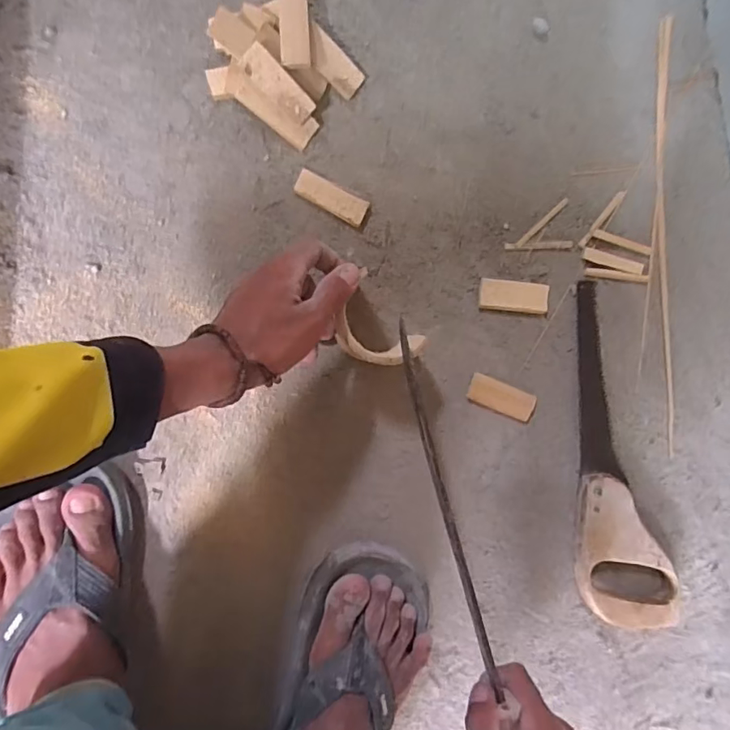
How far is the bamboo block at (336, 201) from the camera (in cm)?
41.9
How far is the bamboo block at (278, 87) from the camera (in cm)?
38.7
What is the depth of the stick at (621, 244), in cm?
46.6
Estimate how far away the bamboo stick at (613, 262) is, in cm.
46.1
